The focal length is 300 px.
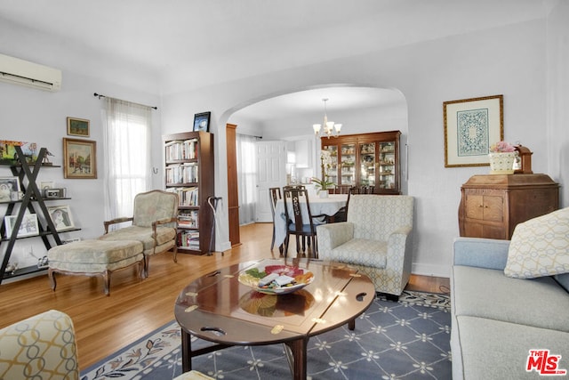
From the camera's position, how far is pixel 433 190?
3145 millimetres

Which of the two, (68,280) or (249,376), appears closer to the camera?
(249,376)

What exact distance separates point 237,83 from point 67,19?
1.98 metres

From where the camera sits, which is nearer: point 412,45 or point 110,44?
point 412,45

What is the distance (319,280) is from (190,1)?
280cm

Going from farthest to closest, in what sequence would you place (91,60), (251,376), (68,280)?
1. (91,60)
2. (68,280)
3. (251,376)

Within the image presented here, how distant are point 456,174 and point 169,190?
3.89 metres

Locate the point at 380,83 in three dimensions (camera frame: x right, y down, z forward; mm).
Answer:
(1074, -1188, 3346)

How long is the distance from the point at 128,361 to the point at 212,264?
2053mm

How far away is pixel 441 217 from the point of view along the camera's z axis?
312 centimetres

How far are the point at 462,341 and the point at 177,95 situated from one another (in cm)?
482

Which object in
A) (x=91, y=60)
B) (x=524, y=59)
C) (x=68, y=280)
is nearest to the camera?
(x=524, y=59)

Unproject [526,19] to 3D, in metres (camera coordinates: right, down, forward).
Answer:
(2.20, -1.55, 2.73)

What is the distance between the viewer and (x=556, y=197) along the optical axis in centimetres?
226

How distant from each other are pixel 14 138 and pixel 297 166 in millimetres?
5895

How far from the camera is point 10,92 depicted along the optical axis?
3.24m

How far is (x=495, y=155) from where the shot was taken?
236 centimetres

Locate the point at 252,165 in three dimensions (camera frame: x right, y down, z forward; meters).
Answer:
(-0.79, -0.62, 7.52)

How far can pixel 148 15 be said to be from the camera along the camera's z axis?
3109 millimetres

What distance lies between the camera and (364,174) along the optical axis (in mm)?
6758

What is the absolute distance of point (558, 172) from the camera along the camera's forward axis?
2473mm

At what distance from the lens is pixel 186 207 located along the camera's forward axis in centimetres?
443
